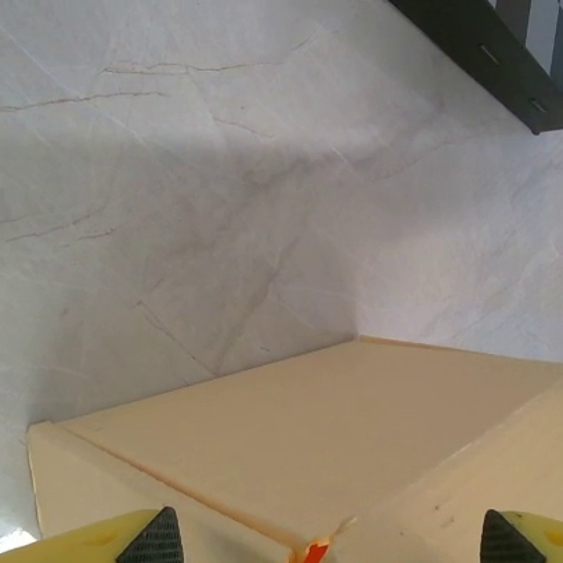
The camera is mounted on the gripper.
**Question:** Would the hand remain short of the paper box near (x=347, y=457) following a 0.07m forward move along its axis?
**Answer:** No.

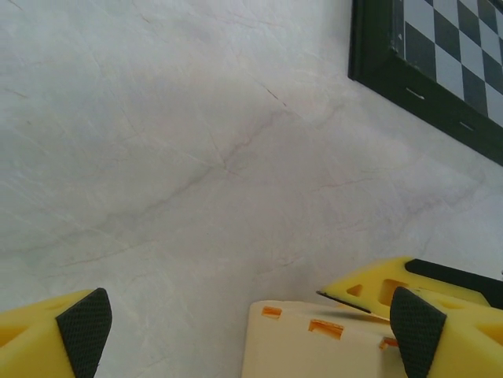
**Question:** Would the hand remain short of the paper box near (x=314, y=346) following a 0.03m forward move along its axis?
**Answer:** No.

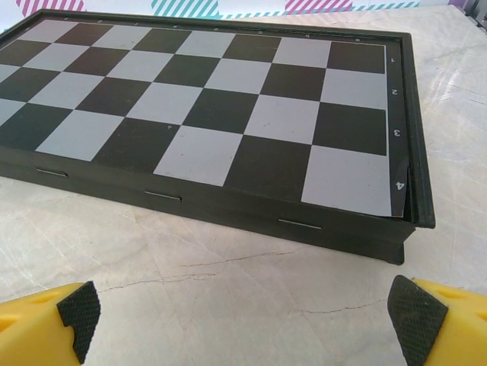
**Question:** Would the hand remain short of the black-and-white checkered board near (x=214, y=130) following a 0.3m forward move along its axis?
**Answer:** No.

